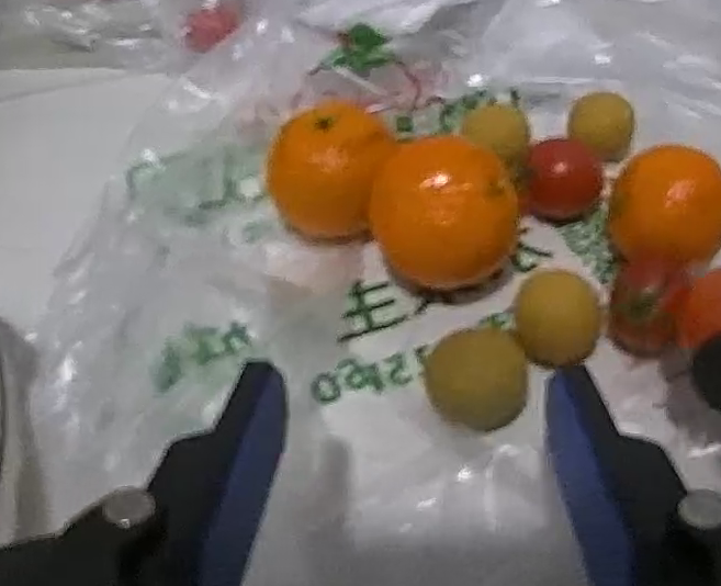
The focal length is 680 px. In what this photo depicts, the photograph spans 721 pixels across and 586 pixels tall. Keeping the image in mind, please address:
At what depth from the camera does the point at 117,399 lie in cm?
18.8

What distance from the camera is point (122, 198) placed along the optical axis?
0.786 ft

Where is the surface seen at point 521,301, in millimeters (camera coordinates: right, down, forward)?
(43, 3, 175)

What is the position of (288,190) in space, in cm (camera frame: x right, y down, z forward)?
(-2.3, -3.2, 20.8)

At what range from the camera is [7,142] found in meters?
0.306

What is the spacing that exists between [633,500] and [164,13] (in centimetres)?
31.5

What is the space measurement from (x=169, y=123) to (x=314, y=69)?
0.197ft

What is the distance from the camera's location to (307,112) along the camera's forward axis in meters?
0.211

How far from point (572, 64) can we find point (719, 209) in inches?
4.03

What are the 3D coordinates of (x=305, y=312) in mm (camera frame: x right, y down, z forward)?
(-17, 6, 205)

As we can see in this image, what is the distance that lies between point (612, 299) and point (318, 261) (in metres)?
0.094

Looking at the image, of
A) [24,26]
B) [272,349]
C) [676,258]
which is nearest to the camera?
[676,258]

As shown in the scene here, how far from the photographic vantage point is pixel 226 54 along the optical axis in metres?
0.246

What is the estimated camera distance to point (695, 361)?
13.4 centimetres

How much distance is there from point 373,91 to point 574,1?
0.087m

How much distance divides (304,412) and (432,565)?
56 mm

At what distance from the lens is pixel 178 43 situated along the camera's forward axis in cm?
31.8

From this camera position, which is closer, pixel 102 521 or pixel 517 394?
pixel 102 521

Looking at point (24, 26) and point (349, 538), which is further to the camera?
point (24, 26)

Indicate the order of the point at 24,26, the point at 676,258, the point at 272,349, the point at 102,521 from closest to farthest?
the point at 102,521 → the point at 676,258 → the point at 272,349 → the point at 24,26

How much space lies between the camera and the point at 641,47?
238 millimetres

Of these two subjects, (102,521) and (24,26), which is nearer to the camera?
(102,521)

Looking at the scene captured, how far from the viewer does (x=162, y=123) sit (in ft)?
0.810
